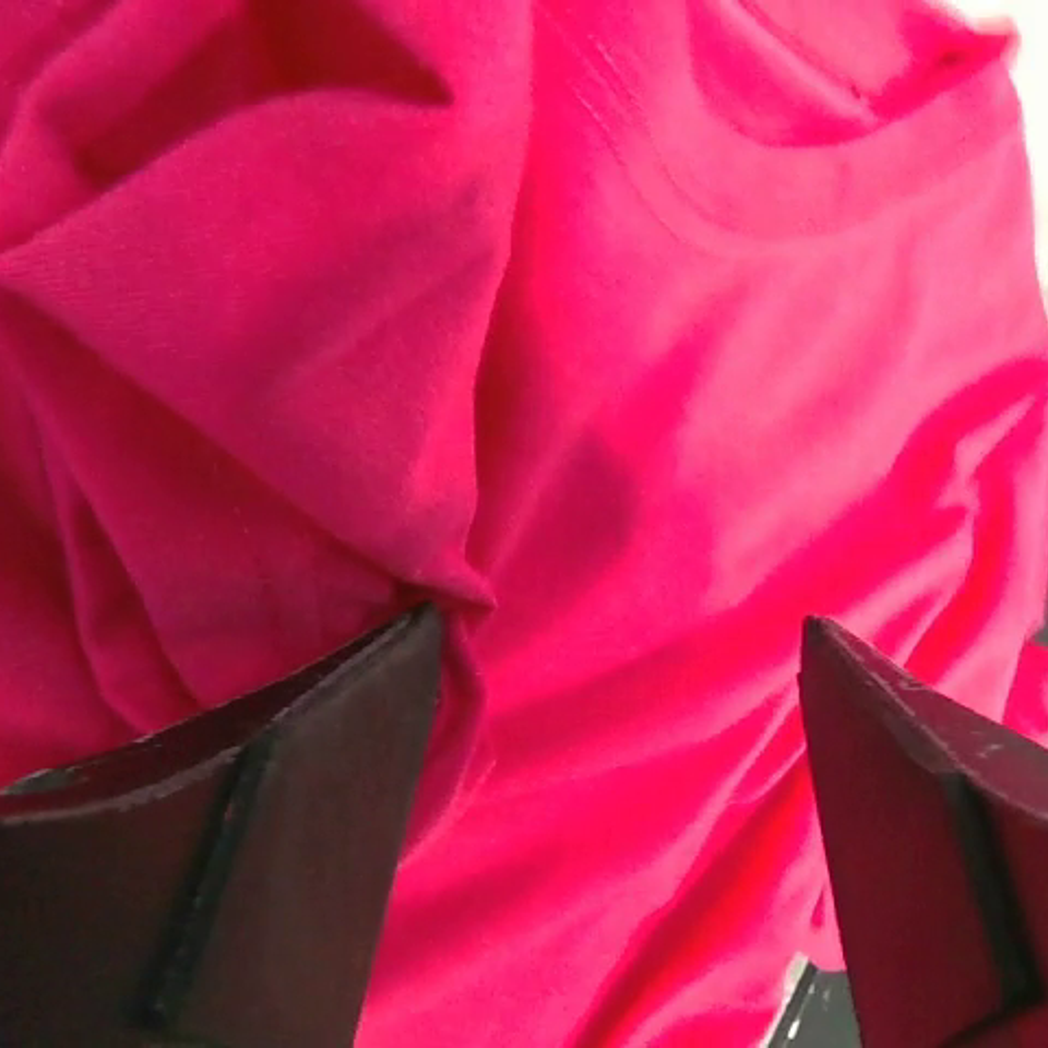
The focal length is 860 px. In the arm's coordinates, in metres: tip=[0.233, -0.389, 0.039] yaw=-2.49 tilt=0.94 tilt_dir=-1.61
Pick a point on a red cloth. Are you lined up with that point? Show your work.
Red cloth: at (603, 328)
Spot straight below the gripper: (583, 619)
Offset right in the image ≈ 0.003 m
Offset up in the image ≈ 0.052 m
Image right, in the arm's axes = (cos(yaw), sin(yaw)) = (cos(-2.49), sin(-2.49)) = (-0.795, -0.606)
Image up, in the arm's axes = (-sin(yaw), cos(yaw)) = (0.606, -0.795)
Move = offset right × image right + offset up × image up = 0.003 × (-0.795, -0.606) + 0.052 × (0.606, -0.795) = (0.029, -0.043) m
New position = tip + move = (0.233, -0.389) + (0.029, -0.043) = (0.262, -0.432) m
Distance to move = √(0.029² + (-0.043)²) = 0.052 m
Lined up (within 0.02 m)? 0.052 ≥ 0.02, so no
